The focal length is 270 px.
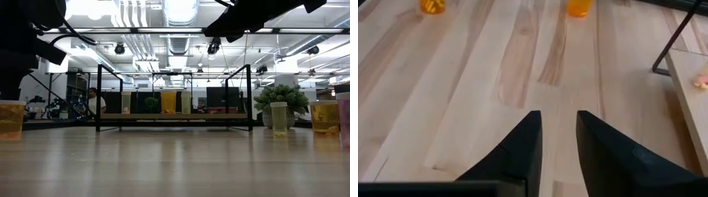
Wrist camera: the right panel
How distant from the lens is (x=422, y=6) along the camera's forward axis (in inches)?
16.04

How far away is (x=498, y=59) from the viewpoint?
1.229 feet

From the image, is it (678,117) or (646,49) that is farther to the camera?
(646,49)

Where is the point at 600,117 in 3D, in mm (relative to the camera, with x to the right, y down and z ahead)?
(85, 23, 340)

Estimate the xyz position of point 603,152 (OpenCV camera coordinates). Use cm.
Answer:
(2.0, 1.5, 7.6)

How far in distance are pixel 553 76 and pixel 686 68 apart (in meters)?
0.180

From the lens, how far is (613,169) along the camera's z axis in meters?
0.070

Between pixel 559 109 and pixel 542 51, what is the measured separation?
105 millimetres

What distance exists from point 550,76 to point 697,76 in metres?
0.189

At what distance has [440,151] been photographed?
0.281 meters

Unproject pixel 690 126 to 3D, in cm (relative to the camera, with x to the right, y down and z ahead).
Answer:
(17.9, 3.2, 30.2)

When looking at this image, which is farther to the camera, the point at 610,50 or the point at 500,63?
the point at 610,50

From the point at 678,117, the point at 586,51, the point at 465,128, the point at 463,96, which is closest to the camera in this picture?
the point at 465,128

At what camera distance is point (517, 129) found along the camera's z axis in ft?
0.287

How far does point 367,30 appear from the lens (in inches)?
14.52

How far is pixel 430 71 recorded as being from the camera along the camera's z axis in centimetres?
34.2

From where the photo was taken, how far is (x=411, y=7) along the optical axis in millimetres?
415

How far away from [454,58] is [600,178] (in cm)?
32.0

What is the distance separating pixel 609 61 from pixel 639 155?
1.176 feet

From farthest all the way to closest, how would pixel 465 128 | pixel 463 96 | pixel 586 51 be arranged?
pixel 586 51, pixel 463 96, pixel 465 128

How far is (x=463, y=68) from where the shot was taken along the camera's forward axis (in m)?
0.355

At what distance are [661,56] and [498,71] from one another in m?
0.242
